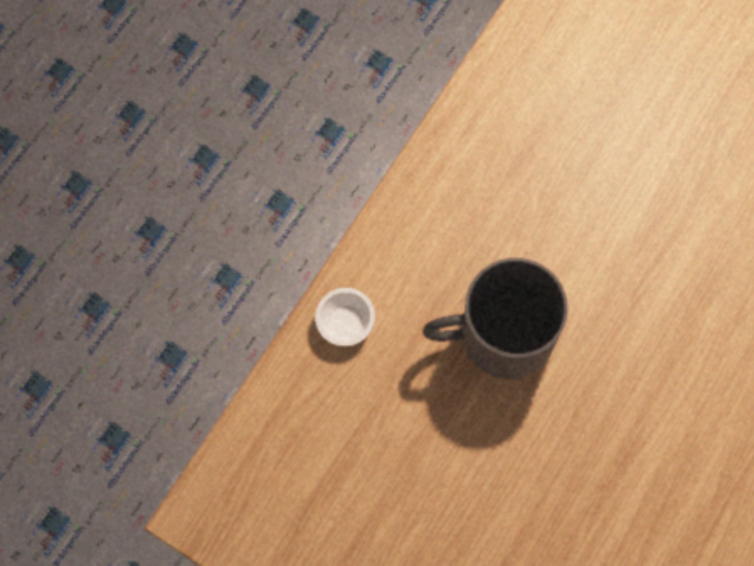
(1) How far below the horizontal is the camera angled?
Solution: around 74°
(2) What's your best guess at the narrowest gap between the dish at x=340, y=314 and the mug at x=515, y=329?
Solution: around 0.051 metres
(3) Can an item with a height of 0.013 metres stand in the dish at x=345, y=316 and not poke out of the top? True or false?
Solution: true
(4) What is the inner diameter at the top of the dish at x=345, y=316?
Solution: around 0.046 metres
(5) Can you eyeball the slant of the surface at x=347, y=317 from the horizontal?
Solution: around 0°
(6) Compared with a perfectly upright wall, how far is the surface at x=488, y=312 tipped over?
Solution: around 90°
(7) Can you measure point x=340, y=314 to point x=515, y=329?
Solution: around 0.161 metres
